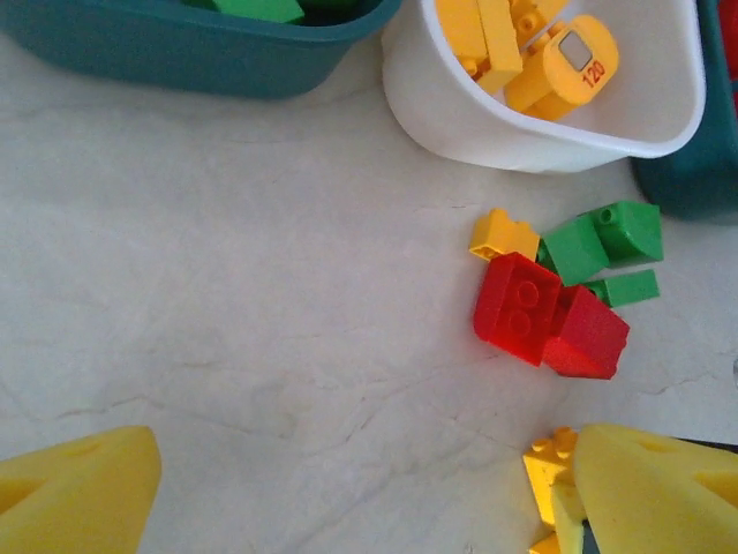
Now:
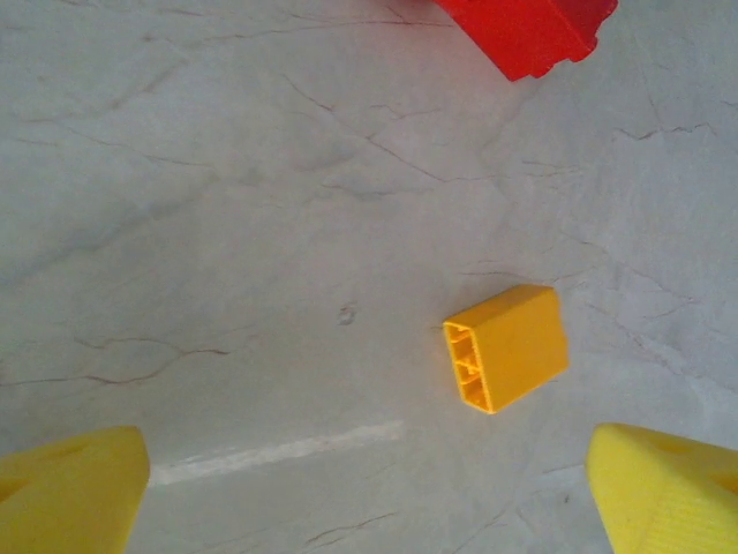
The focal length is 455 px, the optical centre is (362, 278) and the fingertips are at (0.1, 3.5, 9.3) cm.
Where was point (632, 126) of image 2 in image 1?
[650, 386]
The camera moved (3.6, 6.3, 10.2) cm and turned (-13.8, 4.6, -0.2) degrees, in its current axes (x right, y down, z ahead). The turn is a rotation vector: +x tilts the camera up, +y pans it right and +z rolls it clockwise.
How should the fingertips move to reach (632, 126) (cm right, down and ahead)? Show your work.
Match in image 1: (650, 386)
Lens distortion: small
With the camera's turn undone = (650, 386) rotated by (13.8, -4.6, 0.2) degrees = (594, 273)
Disparity in y = 273 − 126 = 147 px
Pixels from centre = 273 − 278 = -5 px
Depth = (focal length × move down − pixels from centre × move ahead) ÷ disparity = (455 × 6.3 − (-5) × 10.2) ÷ 147 = (2866.5 − (-51)) ÷ 147 = 2917.5 ÷ 147 = 19.8 cm
Right of the camera ≈ 11.9 cm
Down from the camera ≈ -6.8 cm
Offset = (right, down, depth) − fingertips = (11.9, -6.8, 19.8) − (0.1, 3.5, 9.3) = (11.8, -10.3, 10.5) cm
Would closing now pinch that exact spot? no
